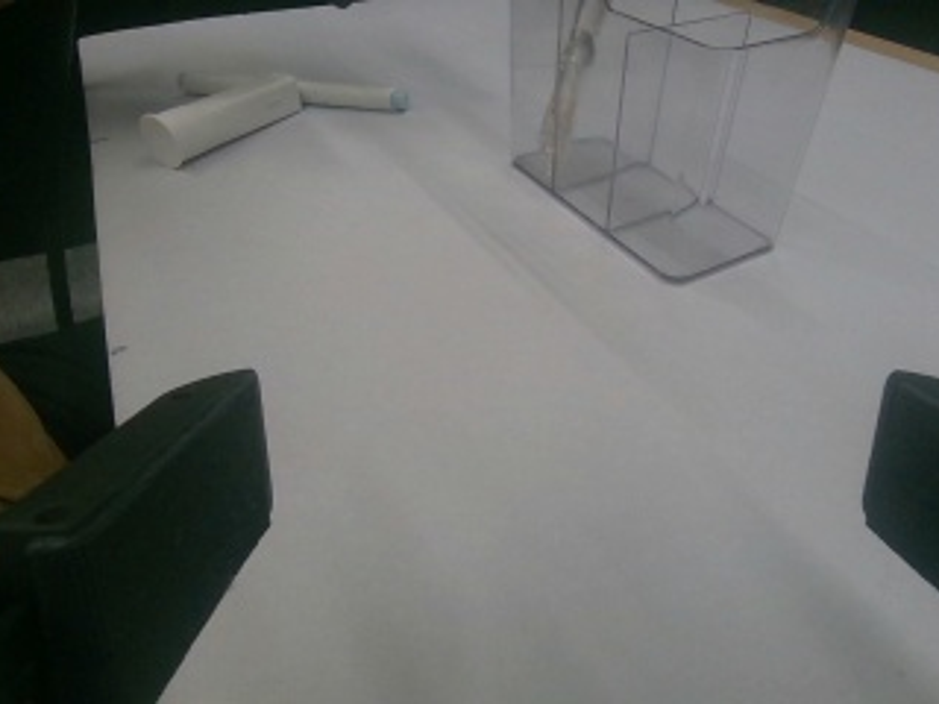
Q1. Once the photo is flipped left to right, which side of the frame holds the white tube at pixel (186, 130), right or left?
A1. Right.

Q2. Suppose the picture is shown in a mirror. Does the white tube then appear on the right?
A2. Yes.

